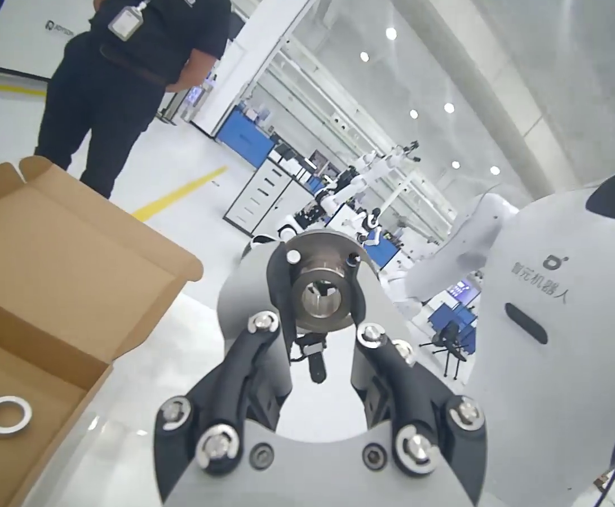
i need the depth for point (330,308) Roughly 134mm.
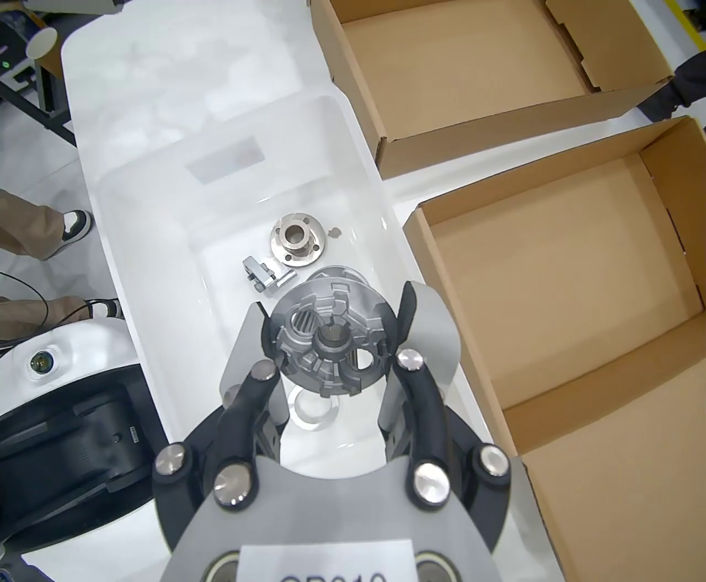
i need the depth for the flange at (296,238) Roughly 272mm.
